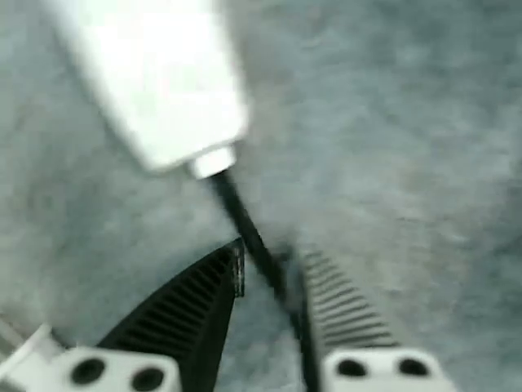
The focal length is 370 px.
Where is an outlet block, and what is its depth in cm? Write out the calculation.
Pixel: (154, 90)
Opposite edges: (95, 99), (232, 48)
Apparent size = sqrt((232 - 95)**2 + (99 - 48)**2) = 146 px
Actual size ~ 4.0 cm
Depth = focal length * actual size / apparent size = 370 * 4.0 / 146 = 10.1 cm
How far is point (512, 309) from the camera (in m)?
0.114
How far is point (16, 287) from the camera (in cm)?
12.3
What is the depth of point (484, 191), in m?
0.100
